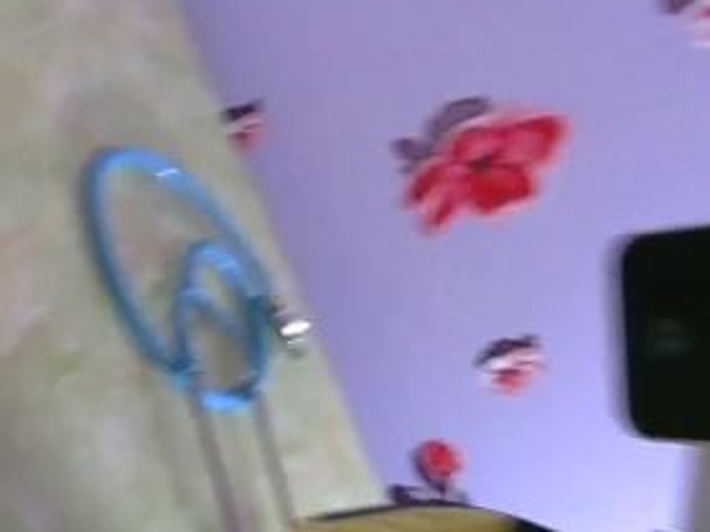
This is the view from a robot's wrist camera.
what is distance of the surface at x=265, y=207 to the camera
Roughly 767 mm.
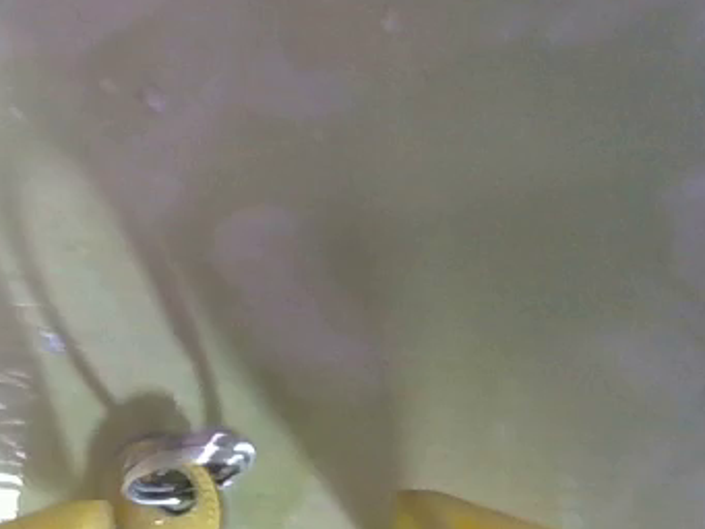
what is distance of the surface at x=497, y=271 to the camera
Roughly 96 mm.
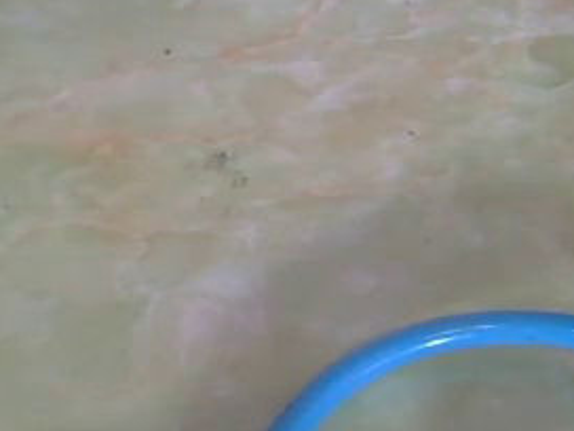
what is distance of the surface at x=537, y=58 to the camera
Roughly 279 mm.
